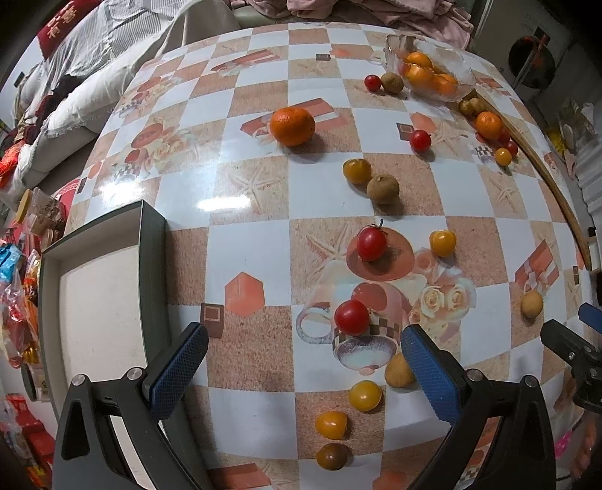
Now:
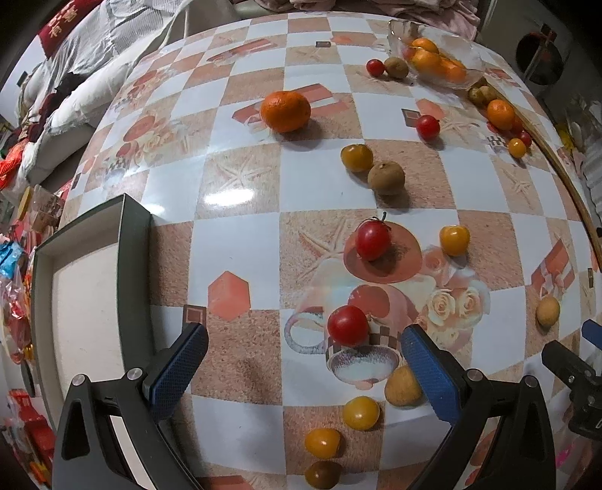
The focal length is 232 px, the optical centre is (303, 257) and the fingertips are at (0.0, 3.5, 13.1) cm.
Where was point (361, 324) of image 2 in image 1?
[363, 317]
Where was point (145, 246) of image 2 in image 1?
[162, 250]
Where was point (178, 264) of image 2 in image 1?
[195, 266]
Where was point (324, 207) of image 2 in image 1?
[328, 215]
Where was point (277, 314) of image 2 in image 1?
[289, 309]
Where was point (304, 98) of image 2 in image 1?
[309, 115]
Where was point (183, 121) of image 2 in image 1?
[192, 131]
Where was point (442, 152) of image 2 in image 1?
[432, 163]
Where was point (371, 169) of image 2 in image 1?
[370, 181]
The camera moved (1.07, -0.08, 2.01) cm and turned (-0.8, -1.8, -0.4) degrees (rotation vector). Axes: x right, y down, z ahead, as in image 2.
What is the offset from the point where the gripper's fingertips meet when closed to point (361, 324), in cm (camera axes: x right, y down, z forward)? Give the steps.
In image 1: (363, 317)
Lens distortion: too large to triangulate
Estimated depth ≈ 11.7 cm
Right of the camera ≈ 3.1 cm
Down from the camera ≈ 3.6 cm
From the fingertips = (right, down, depth) − fingertips = (3.1, 3.6, 11.7) − (0.0, 3.5, 13.1) = (3.1, 0.1, -1.4) cm
Would the fingertips close on that exact spot? maybe
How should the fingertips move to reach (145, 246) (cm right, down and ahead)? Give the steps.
In image 1: (162, 250)
Lens distortion: too large to triangulate
Estimated depth ≈ 15.0 cm
Right of the camera ≈ -12.2 cm
Down from the camera ≈ -0.9 cm
From the fingertips = (right, down, depth) − fingertips = (-12.2, -0.9, 15.0) − (0.0, 3.5, 13.1) = (-12.2, -4.4, 1.9) cm
Would the fingertips close on that exact spot? no
